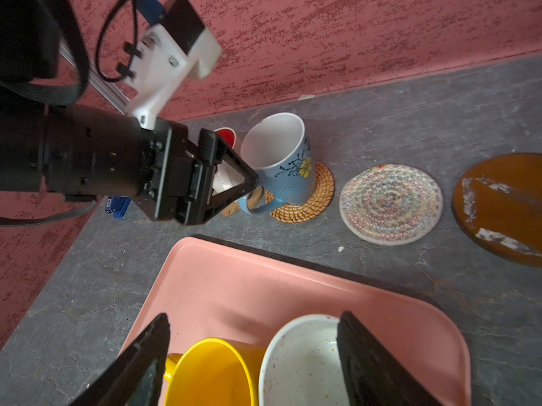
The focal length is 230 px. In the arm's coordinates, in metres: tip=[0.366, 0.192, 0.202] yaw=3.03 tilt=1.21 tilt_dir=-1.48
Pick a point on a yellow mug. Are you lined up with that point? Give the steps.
Yellow mug: pixel (210, 372)
Spot straight below the gripper: (337, 366)
Gap right in the picture ≈ -0.105 m
Gap up in the picture ≈ -0.004 m
Picture right, in the arm's axes = (cos(yaw), sin(yaw)) = (cos(3.03), sin(3.03)) = (-0.994, 0.111)
Picture up, in the arm's axes = (-sin(yaw), cos(yaw)) = (-0.111, -0.994)
Move = gap right · picture right + gap up · picture up = -0.105 · (-0.994, 0.111) + (-0.004) · (-0.111, -0.994) = (0.105, -0.008) m
New position = tip + move = (0.366, 0.192) + (0.105, -0.008) = (0.471, 0.184) m
Distance to move = √(0.105² + (-0.008)²) = 0.105 m
Lined up (within 0.02 m)? 0.105 ≥ 0.02, so no
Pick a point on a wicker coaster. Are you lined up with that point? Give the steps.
Wicker coaster: pixel (321, 196)
Spot straight below the gripper: (337, 366)
Gap right in the picture ≈ 0.025 m, after correcting for the viewing angle (in raw pixels, the point is left of the landing spot)
Gap up in the picture ≈ 0.184 m
Picture right, in the arm's axes = (cos(yaw), sin(yaw)) = (cos(3.03), sin(3.03)) = (-0.994, 0.111)
Picture up, in the arm's axes = (-sin(yaw), cos(yaw)) = (-0.111, -0.994)
Move = gap right · picture right + gap up · picture up = 0.025 · (-0.994, 0.111) + 0.184 · (-0.111, -0.994) = (-0.045, -0.180) m
New position = tip + move = (0.366, 0.192) + (-0.045, -0.180) = (0.321, 0.012) m
Distance to move = √((-0.045)² + (-0.180)²) = 0.186 m
Lined up (within 0.02 m)? 0.186 ≥ 0.02, so no
